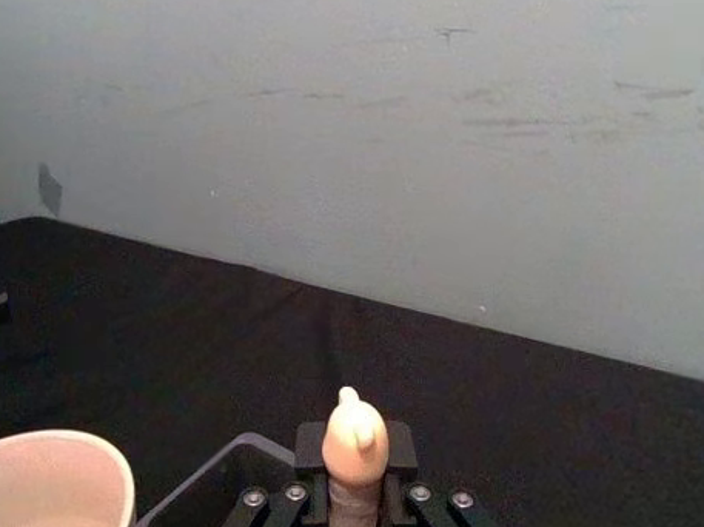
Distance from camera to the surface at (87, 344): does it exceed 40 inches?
no
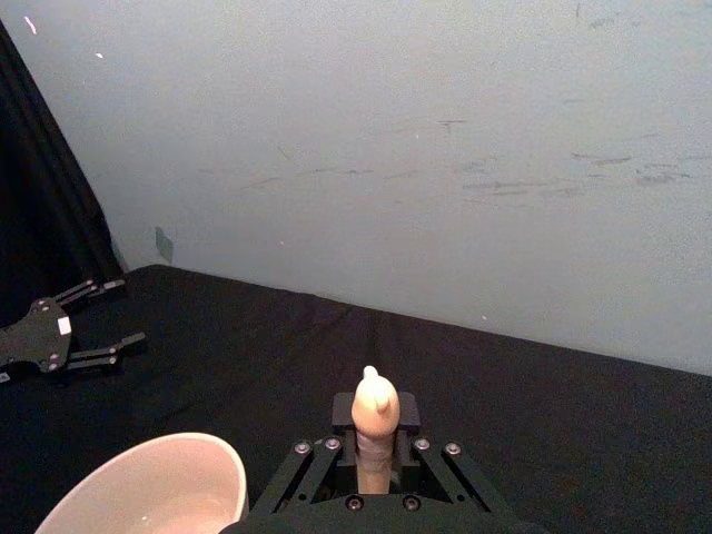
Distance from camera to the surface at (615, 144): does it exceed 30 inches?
no
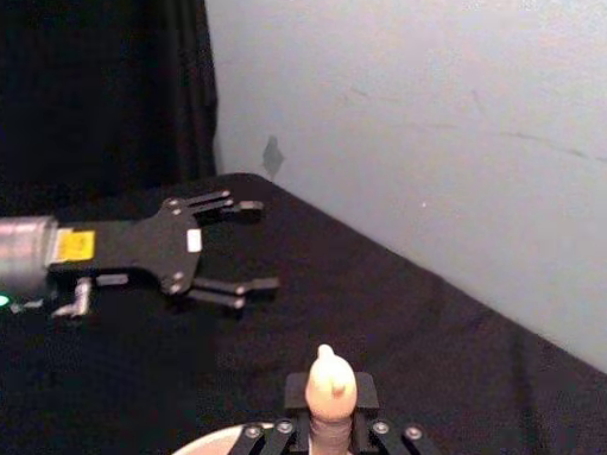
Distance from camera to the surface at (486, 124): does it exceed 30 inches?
no
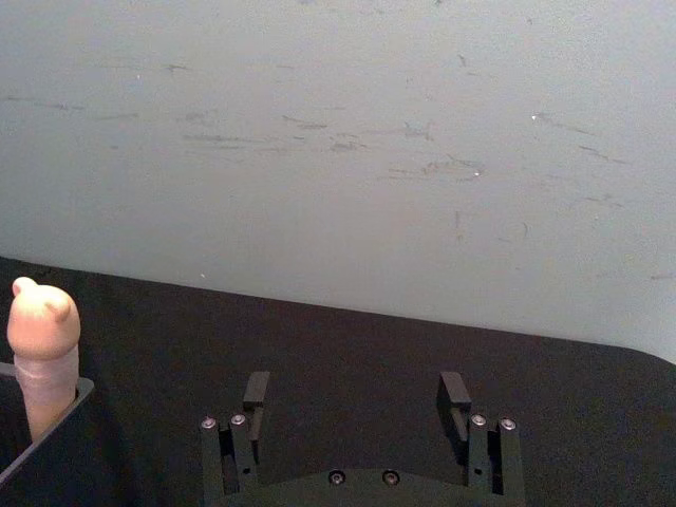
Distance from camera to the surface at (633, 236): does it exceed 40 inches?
no
